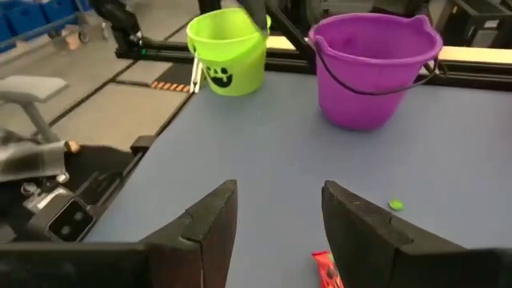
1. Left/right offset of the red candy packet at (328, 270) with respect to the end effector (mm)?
Right: 54 millimeters
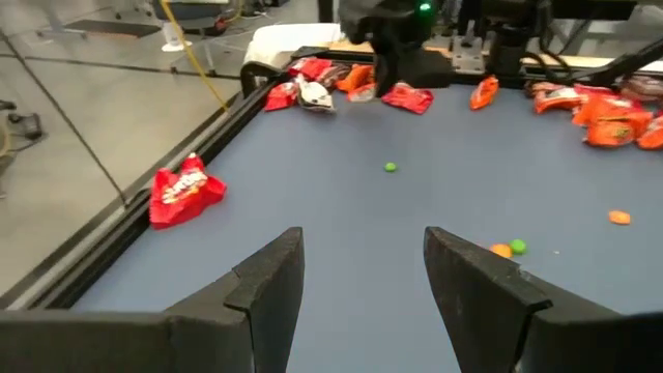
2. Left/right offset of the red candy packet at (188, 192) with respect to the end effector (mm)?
Left: 160 millimeters
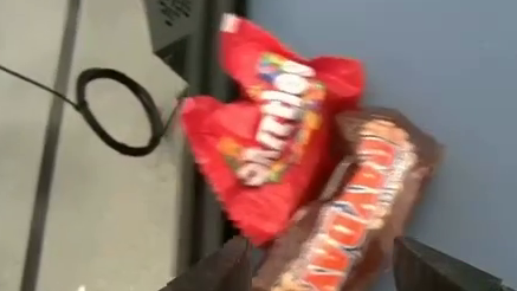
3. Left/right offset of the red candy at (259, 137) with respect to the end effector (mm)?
Left: 21 millimeters
